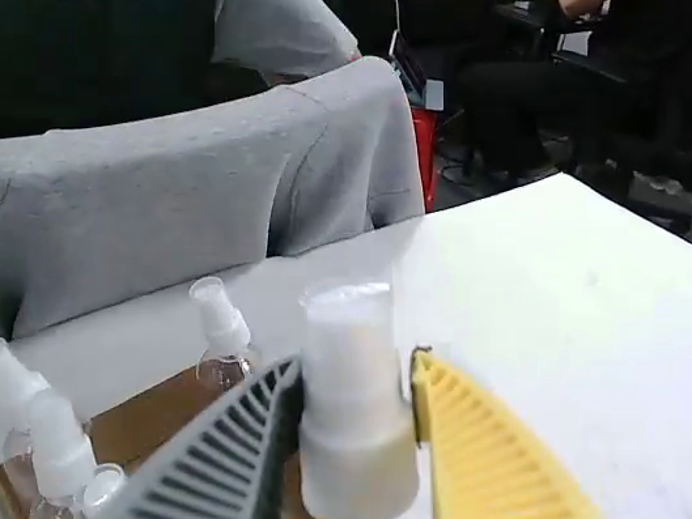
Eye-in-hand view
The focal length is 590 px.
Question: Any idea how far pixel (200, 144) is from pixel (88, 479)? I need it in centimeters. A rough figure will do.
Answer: ~25 centimeters

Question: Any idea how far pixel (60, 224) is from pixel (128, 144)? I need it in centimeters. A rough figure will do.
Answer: ~8 centimeters

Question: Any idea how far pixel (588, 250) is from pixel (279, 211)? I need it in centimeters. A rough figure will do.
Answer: ~32 centimeters

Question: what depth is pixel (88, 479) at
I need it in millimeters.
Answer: ~272 millimeters

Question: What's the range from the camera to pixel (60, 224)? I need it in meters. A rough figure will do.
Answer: ~0.42 meters

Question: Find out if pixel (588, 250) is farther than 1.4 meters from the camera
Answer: no

